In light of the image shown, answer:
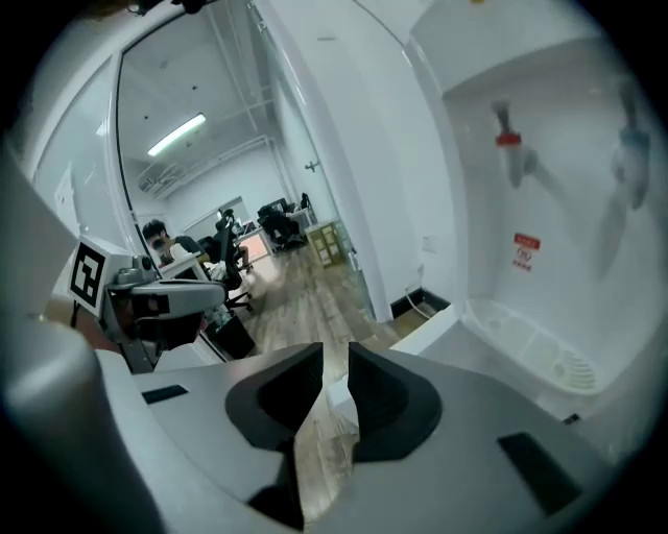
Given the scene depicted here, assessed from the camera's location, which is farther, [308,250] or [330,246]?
[308,250]

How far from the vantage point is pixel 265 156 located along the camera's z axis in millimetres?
3353

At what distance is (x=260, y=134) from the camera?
2.94m

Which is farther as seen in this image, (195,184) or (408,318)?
(195,184)

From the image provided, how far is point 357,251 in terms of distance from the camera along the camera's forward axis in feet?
2.23

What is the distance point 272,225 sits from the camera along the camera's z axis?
3.07 m

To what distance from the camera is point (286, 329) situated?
1.08 meters

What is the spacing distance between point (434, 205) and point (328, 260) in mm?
1419

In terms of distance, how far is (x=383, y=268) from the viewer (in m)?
0.71

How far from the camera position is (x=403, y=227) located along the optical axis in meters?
0.66

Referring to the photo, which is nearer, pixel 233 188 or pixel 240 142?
pixel 240 142

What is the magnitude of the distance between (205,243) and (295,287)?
2.16 m

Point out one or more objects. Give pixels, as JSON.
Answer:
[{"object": "drip tray", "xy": [532, 339]}, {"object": "door", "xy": [336, 224]}]

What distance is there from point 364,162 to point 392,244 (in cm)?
36.5

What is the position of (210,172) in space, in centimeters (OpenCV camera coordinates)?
(-323.7, -242.6, 313.2)

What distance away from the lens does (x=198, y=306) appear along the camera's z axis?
0.13 meters

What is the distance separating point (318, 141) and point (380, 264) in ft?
1.87

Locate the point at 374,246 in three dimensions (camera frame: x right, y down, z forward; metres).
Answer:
(0.172, -0.080, 0.665)
